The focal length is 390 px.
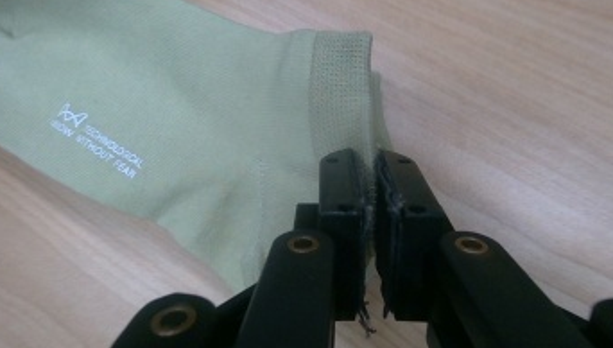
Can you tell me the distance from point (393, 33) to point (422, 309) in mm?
134

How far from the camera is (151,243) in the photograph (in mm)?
159

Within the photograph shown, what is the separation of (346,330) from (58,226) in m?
0.124

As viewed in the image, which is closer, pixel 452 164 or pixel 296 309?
pixel 296 309

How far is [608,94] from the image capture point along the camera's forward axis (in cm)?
15.7

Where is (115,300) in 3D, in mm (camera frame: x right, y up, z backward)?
(-73, -49, -154)

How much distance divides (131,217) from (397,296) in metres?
0.124

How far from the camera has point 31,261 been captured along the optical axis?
162 millimetres

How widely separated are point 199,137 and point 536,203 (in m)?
0.128

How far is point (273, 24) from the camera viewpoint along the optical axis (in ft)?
0.594

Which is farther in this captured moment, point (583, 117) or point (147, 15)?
point (583, 117)

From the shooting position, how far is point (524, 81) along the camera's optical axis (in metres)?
0.162

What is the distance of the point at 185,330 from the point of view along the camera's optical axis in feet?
0.188

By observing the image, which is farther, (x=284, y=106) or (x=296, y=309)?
(x=284, y=106)

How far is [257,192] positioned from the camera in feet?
0.383

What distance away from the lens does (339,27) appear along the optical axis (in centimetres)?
17.7

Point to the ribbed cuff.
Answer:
(341, 87)

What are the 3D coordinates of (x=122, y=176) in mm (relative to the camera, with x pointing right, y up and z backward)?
(-55, -1, -121)
